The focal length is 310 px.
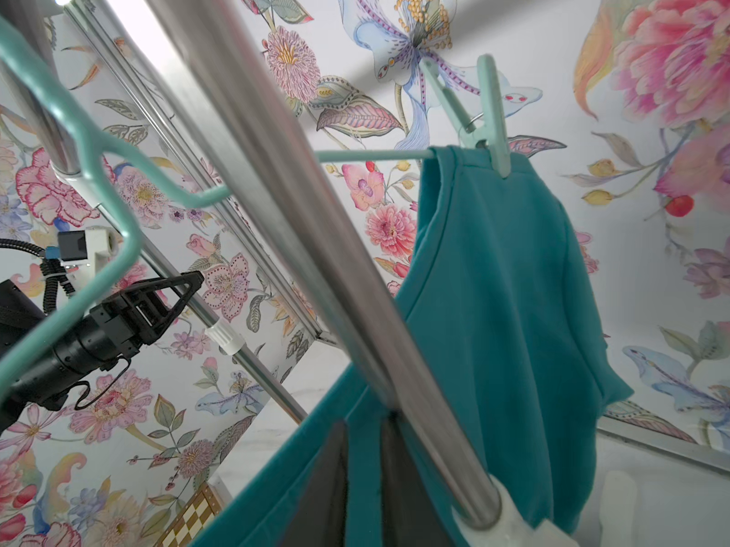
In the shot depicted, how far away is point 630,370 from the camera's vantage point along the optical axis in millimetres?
443

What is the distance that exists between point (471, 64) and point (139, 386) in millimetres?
905

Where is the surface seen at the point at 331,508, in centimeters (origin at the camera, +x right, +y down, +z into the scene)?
(-0.7, 4.6, 6.5)

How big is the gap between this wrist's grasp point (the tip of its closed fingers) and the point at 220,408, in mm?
934

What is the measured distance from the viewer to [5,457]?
60.0cm

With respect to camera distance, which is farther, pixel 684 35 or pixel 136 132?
pixel 136 132

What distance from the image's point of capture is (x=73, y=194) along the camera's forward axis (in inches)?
25.08

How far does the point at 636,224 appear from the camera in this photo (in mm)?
317

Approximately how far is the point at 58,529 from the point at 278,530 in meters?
0.971

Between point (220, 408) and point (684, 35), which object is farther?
point (220, 408)

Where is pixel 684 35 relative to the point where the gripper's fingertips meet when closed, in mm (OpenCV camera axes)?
(232, -208, 121)

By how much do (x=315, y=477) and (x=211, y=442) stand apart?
982 millimetres

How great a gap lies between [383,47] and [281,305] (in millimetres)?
788

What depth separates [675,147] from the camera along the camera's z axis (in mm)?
262

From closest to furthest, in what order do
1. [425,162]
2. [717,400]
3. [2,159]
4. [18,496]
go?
[425,162], [717,400], [2,159], [18,496]

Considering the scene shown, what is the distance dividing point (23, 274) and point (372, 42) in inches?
30.28

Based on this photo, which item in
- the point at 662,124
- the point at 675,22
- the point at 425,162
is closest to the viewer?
the point at 425,162

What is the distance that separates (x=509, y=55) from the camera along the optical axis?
279mm

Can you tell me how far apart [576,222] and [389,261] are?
31.2cm

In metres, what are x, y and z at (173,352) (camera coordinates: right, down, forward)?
(-0.492, 0.186, 0.788)

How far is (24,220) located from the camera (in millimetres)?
592

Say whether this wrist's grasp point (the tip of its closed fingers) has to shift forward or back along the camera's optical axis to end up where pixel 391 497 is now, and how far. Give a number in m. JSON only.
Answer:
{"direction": "back", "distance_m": 0.029}

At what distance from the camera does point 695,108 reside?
23.9cm

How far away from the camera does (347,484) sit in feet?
0.261

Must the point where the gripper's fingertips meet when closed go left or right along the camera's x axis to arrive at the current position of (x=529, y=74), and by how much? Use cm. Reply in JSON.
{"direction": "right", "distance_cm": 15.4}

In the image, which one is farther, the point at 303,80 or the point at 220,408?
the point at 220,408

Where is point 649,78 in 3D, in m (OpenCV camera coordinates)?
(0.228, -0.146, 0.241)
